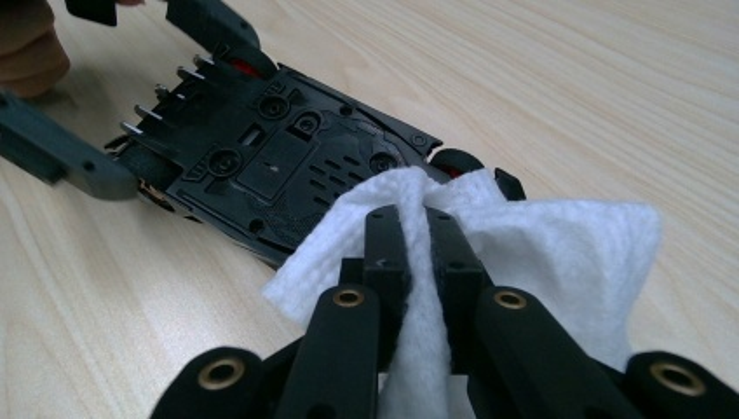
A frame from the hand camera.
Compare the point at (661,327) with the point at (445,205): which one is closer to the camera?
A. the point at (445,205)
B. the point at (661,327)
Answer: A. the point at (445,205)
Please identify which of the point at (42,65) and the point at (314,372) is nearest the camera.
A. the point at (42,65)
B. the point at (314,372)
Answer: B. the point at (314,372)
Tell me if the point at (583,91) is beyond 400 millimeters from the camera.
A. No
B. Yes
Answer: A. No
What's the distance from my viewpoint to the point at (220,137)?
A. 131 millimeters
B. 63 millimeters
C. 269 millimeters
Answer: A. 131 millimeters
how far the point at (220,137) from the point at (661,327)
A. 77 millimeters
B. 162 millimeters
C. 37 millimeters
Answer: B. 162 millimeters
